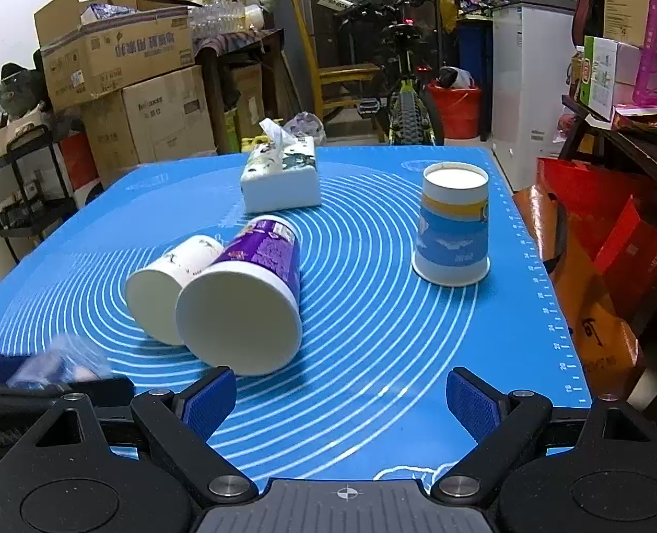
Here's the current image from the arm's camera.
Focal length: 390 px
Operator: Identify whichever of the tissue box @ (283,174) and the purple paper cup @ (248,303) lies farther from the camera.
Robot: The tissue box.
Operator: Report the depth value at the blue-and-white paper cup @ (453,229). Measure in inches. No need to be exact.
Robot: 11 inches.
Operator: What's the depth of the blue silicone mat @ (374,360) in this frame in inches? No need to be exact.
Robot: 10 inches.
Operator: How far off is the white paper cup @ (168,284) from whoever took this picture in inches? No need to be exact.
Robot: 10 inches.
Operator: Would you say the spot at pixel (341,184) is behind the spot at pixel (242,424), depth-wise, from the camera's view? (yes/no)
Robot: Yes.
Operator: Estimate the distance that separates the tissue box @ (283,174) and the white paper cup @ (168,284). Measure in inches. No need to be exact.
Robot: 9 inches.
